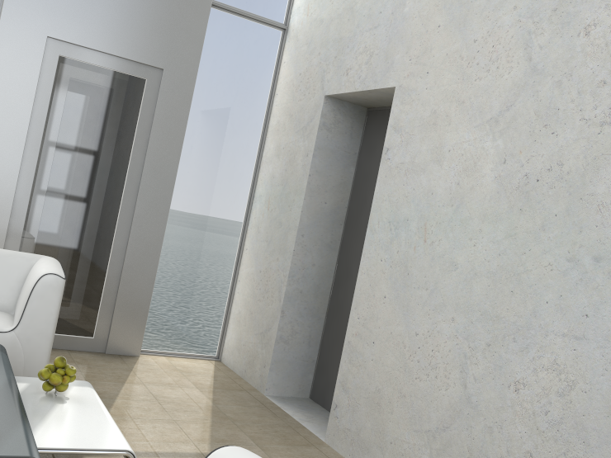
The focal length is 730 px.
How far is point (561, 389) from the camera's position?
277 cm

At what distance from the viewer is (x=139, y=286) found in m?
5.44

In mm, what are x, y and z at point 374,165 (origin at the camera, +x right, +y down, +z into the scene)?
(470, -433, 4963)

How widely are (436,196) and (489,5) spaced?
98cm

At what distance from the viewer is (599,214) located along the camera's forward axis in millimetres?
2748

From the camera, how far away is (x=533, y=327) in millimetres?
2951

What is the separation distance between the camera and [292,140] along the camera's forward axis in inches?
211

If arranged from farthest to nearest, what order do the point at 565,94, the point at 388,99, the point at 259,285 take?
the point at 259,285, the point at 388,99, the point at 565,94

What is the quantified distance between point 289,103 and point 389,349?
2391mm

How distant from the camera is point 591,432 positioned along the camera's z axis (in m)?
2.62

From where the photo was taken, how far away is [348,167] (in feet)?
16.9

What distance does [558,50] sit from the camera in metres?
3.09

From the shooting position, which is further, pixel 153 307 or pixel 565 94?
pixel 153 307

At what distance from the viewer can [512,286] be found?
3098 millimetres

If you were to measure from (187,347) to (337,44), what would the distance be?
2576 mm

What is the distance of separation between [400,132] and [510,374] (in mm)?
1604

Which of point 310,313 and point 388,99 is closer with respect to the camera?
point 388,99

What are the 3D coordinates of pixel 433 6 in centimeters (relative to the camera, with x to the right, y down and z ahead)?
(71, -124, 401)

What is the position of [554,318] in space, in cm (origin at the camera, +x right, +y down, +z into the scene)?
(99, 35, 286)

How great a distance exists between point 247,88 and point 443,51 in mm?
2255

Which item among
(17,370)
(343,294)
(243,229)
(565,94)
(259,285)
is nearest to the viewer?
(565,94)

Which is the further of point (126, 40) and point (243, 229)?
point (243, 229)

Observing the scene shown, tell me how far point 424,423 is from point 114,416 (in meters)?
1.68
